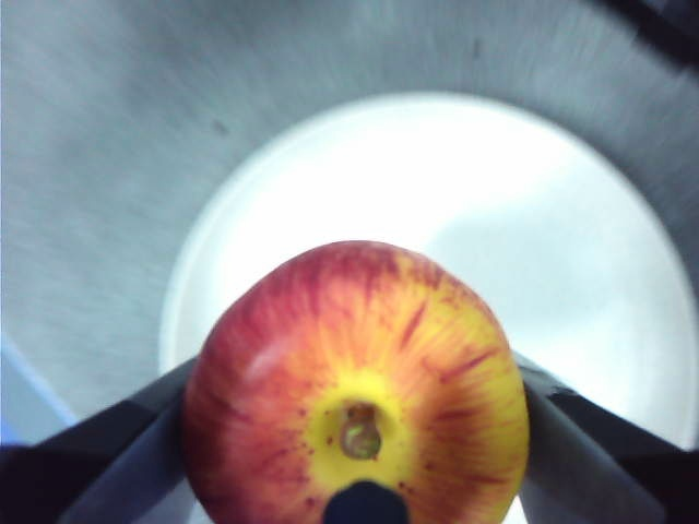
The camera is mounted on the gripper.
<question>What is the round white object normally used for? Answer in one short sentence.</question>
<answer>It is a plate, normally used for holding or serving food.</answer>
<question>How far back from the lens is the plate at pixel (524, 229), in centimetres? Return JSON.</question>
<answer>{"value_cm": 20.4}</answer>
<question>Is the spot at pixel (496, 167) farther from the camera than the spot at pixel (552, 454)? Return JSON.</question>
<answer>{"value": true}</answer>
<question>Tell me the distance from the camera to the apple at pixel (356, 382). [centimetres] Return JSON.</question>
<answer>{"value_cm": 8.5}</answer>
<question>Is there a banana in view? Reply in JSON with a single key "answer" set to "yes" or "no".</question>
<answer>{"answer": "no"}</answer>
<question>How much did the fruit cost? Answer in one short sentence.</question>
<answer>I can't tell the fruit's price from this photo.</answer>
